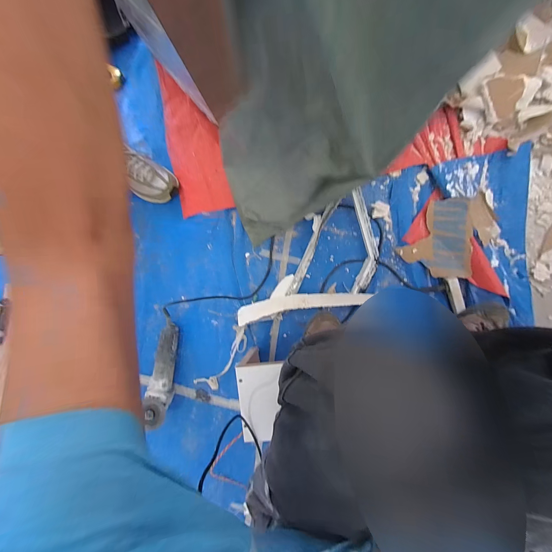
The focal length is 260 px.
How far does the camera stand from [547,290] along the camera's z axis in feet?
2.275

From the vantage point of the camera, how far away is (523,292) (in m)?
0.690

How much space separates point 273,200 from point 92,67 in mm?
510

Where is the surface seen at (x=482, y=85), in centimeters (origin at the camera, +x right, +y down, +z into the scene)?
(49.0, -45.1, 62.5)

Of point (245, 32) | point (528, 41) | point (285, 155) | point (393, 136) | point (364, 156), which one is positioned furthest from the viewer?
point (528, 41)

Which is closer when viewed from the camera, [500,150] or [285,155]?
[285,155]

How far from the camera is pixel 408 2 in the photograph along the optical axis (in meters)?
0.223

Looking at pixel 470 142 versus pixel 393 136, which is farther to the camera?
pixel 470 142

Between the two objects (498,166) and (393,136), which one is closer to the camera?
(393,136)

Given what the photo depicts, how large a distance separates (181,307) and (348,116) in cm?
67.4

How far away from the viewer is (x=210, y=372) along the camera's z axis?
81.0cm

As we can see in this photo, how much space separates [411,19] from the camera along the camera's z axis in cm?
23.5

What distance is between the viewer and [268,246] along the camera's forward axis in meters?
0.770

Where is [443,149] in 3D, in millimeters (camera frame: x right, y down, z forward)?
(444, -337, 701)

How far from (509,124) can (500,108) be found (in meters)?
0.052

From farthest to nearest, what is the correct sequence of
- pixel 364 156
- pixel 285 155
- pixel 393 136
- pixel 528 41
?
pixel 528 41
pixel 285 155
pixel 364 156
pixel 393 136

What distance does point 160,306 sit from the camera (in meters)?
0.818

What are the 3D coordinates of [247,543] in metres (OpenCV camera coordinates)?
(-0.020, 0.190, 0.187)

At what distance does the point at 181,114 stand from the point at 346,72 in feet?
2.124

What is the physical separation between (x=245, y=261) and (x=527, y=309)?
760mm

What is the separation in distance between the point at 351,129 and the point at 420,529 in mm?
466

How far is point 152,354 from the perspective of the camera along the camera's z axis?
0.813 m

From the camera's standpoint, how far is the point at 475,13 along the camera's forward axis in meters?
0.210
